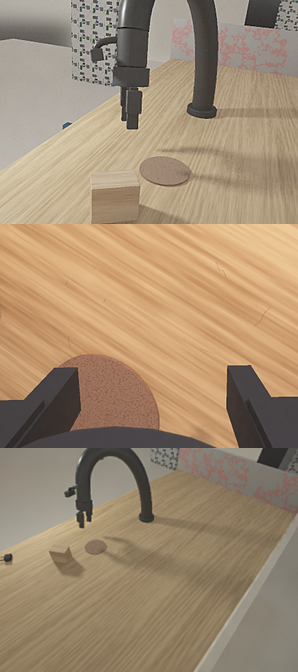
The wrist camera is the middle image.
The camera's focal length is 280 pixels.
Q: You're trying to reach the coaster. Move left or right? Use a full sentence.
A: To reach the coaster, the hand has to go left.
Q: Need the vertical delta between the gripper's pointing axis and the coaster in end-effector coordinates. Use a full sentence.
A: In the end effector frame, the vertical misalignment between the approach axis and the coaster is 0.049m down.
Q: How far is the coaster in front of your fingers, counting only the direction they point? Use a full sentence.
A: The forward offset of the coaster from the gripper's fingertips along the approach axis is 0.077m.
